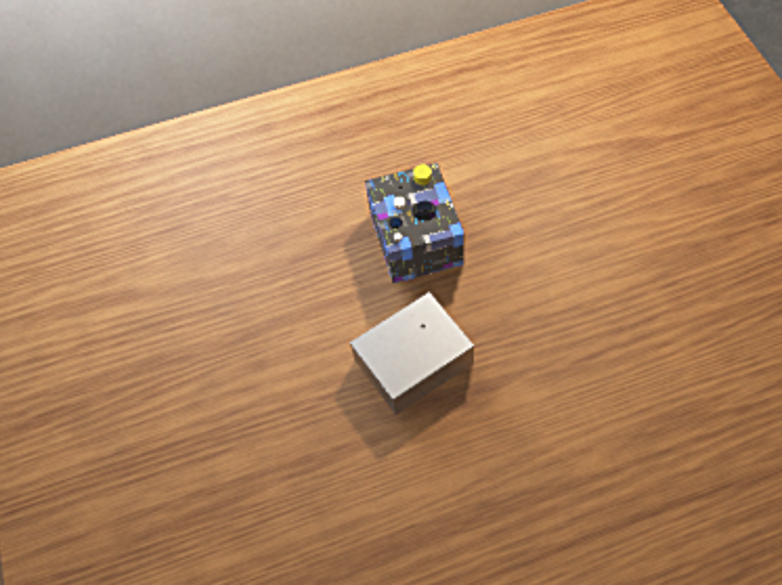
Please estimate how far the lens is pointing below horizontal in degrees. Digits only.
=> 59
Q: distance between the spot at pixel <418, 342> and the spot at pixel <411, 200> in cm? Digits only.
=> 19
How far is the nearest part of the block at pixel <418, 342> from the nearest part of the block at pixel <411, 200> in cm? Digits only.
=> 5
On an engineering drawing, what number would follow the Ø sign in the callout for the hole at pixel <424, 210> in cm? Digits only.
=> 3
